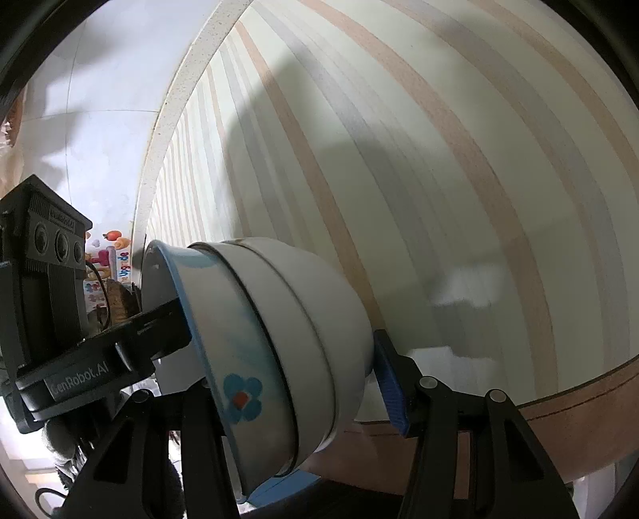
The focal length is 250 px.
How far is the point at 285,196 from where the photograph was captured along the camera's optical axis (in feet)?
0.51

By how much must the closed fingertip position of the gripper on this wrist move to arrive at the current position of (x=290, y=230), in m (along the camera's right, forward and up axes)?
(-0.018, 0.028, 0.063)

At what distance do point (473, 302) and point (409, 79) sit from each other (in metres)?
0.11

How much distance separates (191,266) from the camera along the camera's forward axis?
0.237ft

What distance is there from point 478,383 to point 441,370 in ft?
0.07

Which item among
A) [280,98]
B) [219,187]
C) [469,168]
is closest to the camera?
[469,168]

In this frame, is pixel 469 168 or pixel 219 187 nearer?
pixel 469 168

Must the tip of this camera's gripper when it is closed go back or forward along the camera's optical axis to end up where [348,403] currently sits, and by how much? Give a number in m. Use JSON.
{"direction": "back", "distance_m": 0.042}

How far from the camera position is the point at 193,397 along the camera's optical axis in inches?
2.69

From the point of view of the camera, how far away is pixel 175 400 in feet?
0.23

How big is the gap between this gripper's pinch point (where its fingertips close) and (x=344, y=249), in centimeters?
5.1

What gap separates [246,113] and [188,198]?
16.0cm

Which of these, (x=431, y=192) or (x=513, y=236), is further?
(x=431, y=192)

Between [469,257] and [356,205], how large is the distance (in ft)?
0.20

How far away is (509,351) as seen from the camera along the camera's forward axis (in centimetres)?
7.8

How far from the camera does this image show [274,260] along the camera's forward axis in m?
0.09

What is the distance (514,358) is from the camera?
3.00 inches

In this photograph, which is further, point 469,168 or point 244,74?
point 244,74

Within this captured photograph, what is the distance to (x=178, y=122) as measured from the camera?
317mm

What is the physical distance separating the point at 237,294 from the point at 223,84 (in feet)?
0.88

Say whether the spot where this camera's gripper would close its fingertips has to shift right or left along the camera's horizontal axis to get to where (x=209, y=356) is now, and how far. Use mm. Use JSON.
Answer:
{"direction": "left", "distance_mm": 30}

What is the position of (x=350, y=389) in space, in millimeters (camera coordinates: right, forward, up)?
(13, 88, -46)

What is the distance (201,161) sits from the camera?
0.25m

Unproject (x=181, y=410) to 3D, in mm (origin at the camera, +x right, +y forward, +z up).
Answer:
(-47, 66, -47)

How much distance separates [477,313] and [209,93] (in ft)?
1.14

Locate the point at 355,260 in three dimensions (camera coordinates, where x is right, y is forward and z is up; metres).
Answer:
(0.020, 0.127, 0.006)

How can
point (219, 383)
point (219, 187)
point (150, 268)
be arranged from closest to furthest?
point (219, 383)
point (150, 268)
point (219, 187)
